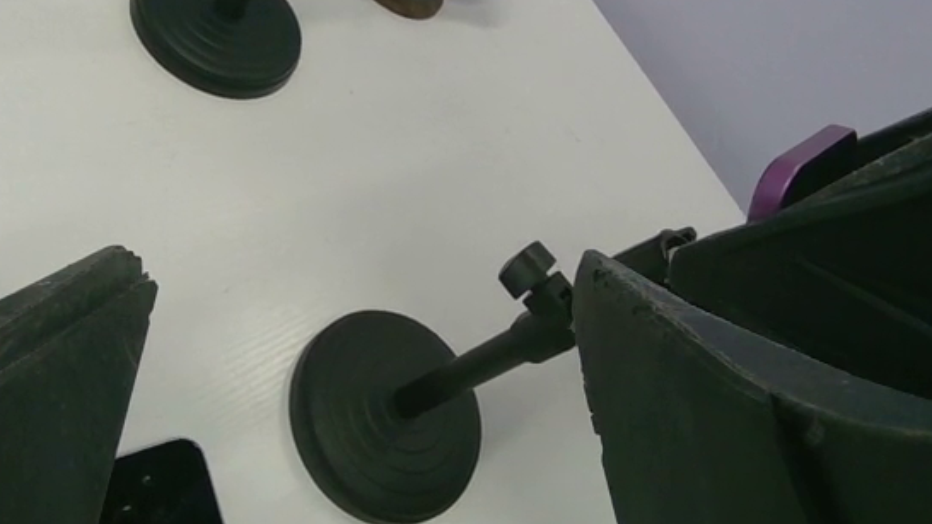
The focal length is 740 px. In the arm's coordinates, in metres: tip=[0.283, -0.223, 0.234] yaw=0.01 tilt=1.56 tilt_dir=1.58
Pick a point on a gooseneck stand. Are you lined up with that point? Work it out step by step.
Gooseneck stand: pixel (217, 24)
Going straight down, the gripper lands at: (89, 510)
Offset right in the image ≈ 0.002 m
Offset up in the image ≈ 0.283 m
Image right, in the arm's axes = (cos(yaw), sin(yaw)) = (cos(0.01), sin(0.01)) = (1.000, 0.010)
Image up, in the arm's axes = (-sin(yaw), cos(yaw)) = (-0.010, 1.000)
Move = offset right × image right + offset up × image up = 0.002 × (1.000, 0.010) + 0.283 × (-0.010, 1.000) = (-0.001, 0.283) m
Target = tip + move = (0.283, -0.223) + (-0.001, 0.283) = (0.282, 0.060) m
Distance to move = √((-0.001)² + 0.283²) = 0.283 m
Lined up (within 0.02 m)? 0.283 ≥ 0.02, so no
